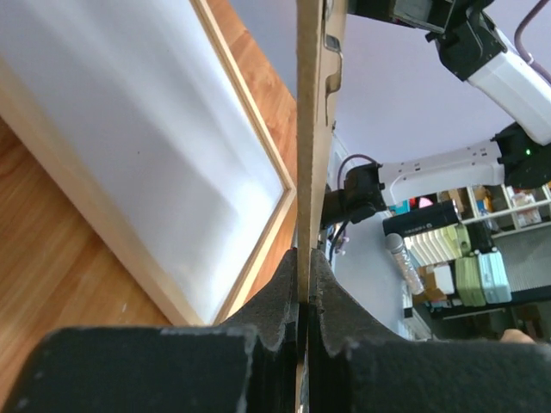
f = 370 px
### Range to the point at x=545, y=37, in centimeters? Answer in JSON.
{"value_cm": 68.8}

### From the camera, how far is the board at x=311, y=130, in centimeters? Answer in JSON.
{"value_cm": 8.6}

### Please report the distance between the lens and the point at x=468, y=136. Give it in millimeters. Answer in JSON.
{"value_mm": 904}

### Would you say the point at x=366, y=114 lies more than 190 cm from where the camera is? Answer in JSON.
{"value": false}

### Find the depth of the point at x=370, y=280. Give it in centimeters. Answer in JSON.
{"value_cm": 85.8}

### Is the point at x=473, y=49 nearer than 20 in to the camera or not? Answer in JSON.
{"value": true}

